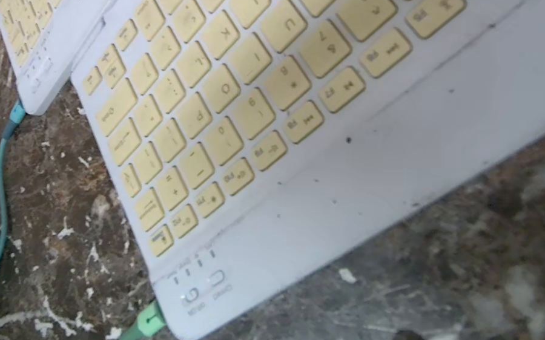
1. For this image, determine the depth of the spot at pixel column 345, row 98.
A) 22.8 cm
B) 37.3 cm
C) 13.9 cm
C)
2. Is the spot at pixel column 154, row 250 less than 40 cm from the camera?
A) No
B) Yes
B)
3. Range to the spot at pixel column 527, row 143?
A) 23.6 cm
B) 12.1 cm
B)
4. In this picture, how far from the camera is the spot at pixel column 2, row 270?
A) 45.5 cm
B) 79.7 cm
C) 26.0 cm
C)
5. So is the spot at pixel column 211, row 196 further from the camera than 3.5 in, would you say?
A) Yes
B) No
A)
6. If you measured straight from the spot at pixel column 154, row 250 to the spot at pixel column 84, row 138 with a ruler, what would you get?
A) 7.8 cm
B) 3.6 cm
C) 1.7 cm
A)
